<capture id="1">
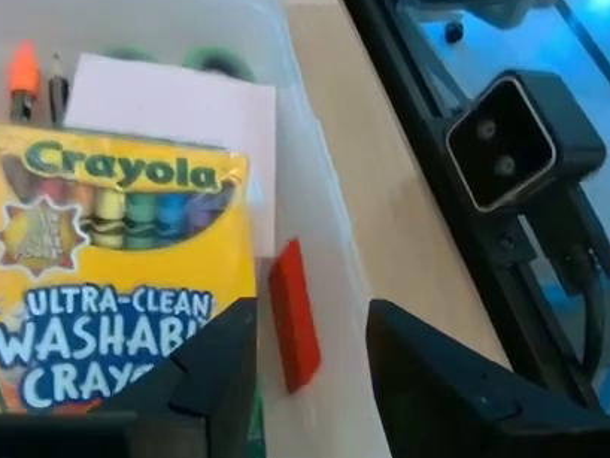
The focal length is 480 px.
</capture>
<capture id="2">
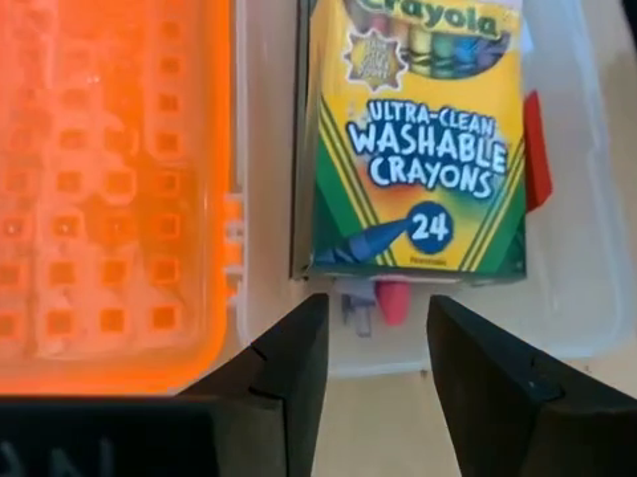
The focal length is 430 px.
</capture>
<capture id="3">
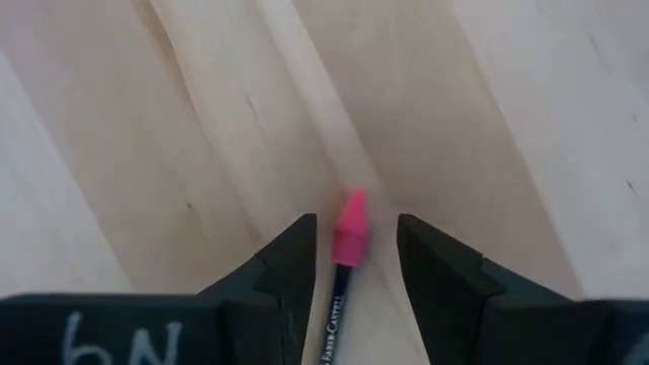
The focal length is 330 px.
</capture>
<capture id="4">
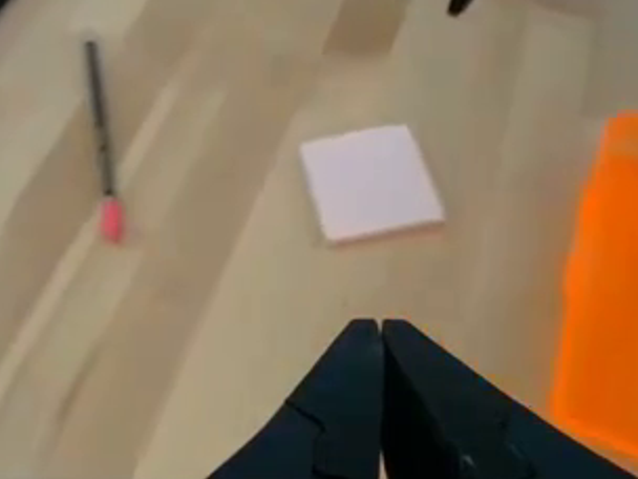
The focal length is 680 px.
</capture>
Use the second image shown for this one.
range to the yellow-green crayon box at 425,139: 134 mm.
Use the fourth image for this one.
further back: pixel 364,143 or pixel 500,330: Pixel 364,143.
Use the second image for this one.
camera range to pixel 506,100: 142 mm.
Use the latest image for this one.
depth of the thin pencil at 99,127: 451 mm.
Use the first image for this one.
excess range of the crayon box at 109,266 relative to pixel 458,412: 51 mm.
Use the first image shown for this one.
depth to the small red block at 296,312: 156 mm.
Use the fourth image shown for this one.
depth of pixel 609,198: 435 mm.
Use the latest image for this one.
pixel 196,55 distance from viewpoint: 490 mm.
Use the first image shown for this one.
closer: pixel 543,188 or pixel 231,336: Pixel 231,336.
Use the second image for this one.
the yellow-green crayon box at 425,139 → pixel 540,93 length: 104 mm.
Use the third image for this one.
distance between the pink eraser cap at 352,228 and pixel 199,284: 57 mm.
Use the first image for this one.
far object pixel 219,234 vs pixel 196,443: Pixel 219,234.
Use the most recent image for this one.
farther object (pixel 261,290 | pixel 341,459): Pixel 261,290.
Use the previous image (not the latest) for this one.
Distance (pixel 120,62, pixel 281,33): 56 mm.
